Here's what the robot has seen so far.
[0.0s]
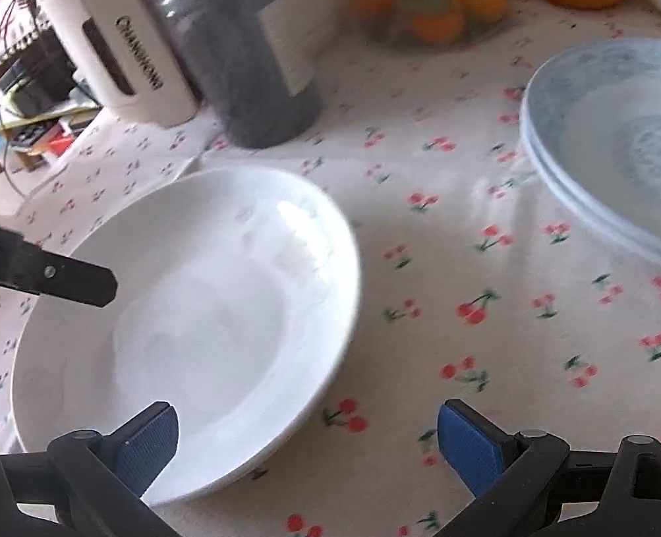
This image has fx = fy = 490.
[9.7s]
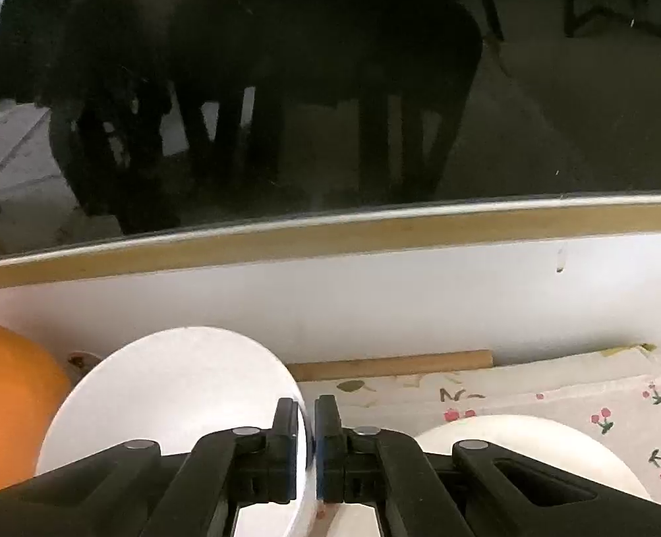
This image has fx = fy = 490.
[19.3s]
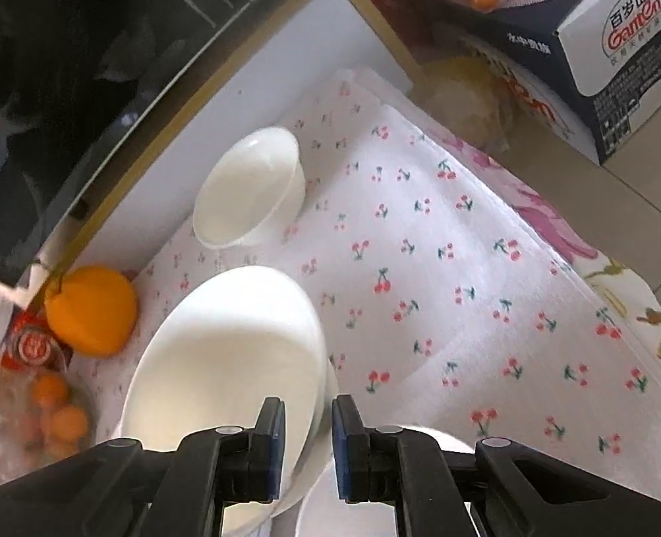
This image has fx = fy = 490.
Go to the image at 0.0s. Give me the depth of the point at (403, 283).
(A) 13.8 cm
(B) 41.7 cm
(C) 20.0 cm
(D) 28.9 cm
C
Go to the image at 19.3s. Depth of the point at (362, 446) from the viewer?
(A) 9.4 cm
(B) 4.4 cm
A
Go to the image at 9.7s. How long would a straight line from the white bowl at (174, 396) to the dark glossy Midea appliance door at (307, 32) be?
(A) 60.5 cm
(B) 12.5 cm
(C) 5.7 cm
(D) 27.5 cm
B
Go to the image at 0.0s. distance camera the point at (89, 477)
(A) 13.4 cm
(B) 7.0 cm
B
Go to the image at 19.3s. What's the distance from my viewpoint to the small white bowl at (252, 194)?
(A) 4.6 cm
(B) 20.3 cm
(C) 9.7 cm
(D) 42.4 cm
D
